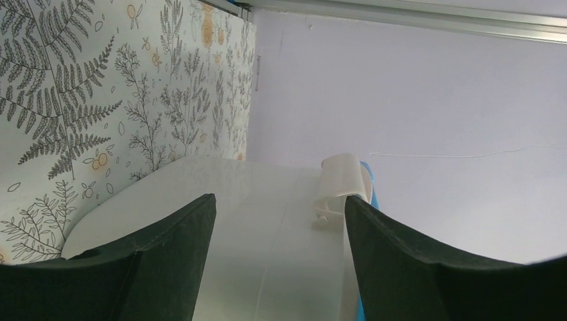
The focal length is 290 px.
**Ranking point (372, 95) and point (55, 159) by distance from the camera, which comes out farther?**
point (372, 95)

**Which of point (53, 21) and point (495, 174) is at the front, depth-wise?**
point (53, 21)

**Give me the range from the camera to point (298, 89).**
53.2 cm

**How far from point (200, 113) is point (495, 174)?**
51.4 cm

